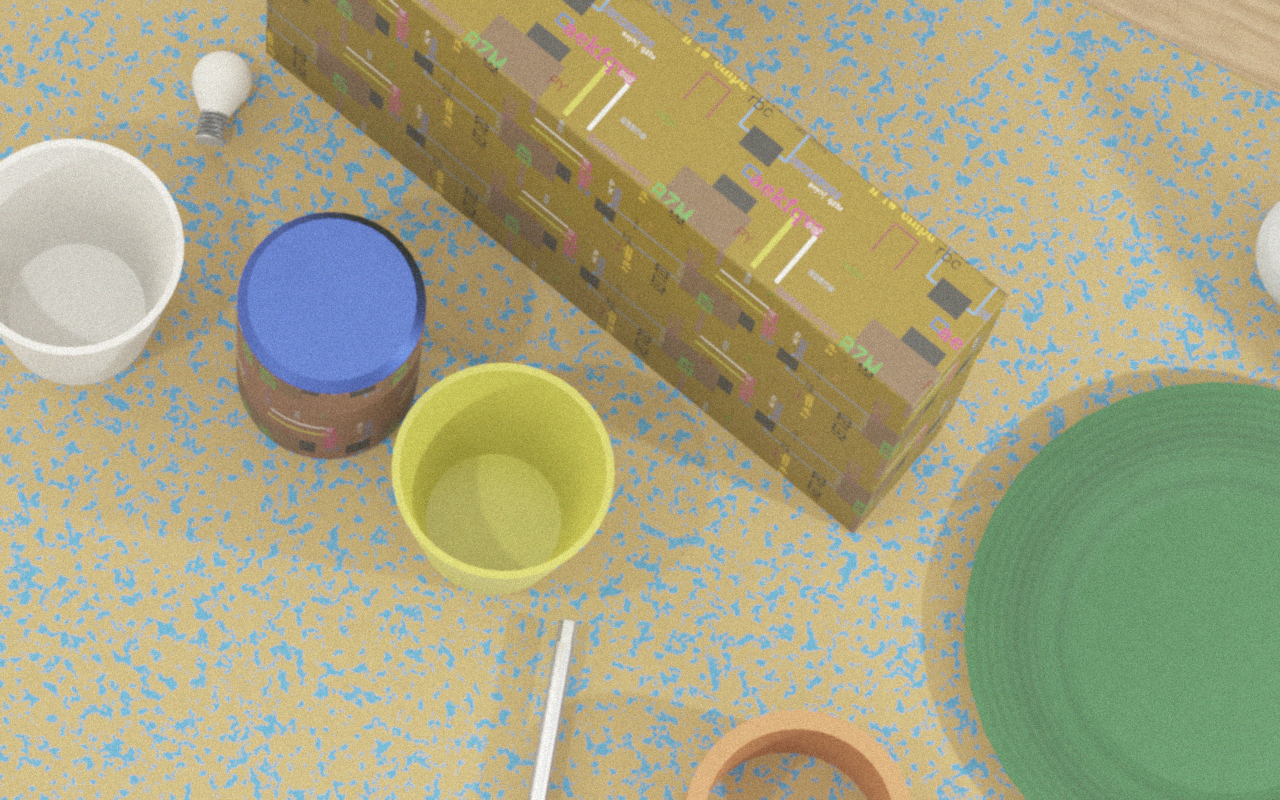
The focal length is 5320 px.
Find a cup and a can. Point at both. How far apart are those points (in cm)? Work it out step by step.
Cup: pixel (502, 475), depth ≈ 217.0 cm
Can: pixel (329, 334), depth ≈ 207.0 cm
Gap across the image ≈ 8.6 cm
Depth gap = 217.0 - 207.0 = 10.0 cm
Straight-line distance = √(gap across the image² + depth gap²) = √(8.6² + 10.0²) = 13.2 cm
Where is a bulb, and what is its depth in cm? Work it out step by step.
Location: (219, 93)
Edge pixels: (222, 51), (222, 142)
Apparent span = 142 - 51 = 91 px
Actual span ≈ 3.7 cm
Depth = focal length × actual span / apparent span = 5320 × 3.7 / 91 = 216.3 cm
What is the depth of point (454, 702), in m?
2.148
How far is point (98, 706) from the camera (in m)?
2.136
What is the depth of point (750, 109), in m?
2.013
